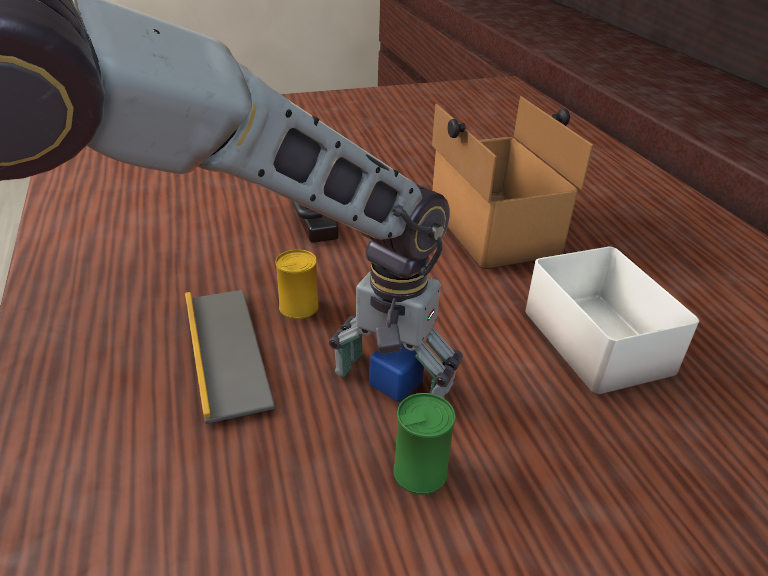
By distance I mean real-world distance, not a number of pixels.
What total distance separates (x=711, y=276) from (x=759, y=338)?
0.152m

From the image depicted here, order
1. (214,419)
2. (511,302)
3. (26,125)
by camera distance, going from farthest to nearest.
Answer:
(511,302)
(214,419)
(26,125)

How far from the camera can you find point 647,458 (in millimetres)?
706

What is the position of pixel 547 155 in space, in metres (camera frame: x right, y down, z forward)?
(0.268, -0.217, 1.044)

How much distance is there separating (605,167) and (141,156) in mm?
1138

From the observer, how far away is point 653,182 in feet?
4.199

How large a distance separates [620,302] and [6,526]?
0.785 metres

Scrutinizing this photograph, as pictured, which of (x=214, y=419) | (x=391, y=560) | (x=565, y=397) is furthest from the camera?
(x=565, y=397)

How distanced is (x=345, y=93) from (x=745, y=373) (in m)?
1.177

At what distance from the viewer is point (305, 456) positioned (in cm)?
69.2

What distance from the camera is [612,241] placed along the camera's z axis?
1086 mm

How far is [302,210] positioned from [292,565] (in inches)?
23.07

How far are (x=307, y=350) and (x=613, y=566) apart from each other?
43.3 cm

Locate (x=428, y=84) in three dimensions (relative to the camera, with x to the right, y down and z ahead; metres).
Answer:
(0.121, -0.554, 1.732)

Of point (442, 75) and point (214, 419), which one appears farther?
point (442, 75)

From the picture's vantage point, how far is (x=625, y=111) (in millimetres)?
1467

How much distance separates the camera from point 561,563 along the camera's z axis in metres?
0.600

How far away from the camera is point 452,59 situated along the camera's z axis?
2208 mm

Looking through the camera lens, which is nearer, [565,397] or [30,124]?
[30,124]

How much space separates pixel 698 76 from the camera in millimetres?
1639

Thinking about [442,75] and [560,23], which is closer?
[560,23]

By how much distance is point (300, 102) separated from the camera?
5.201 ft

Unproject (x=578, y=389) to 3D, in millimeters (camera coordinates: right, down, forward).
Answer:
(242, 126, 791)
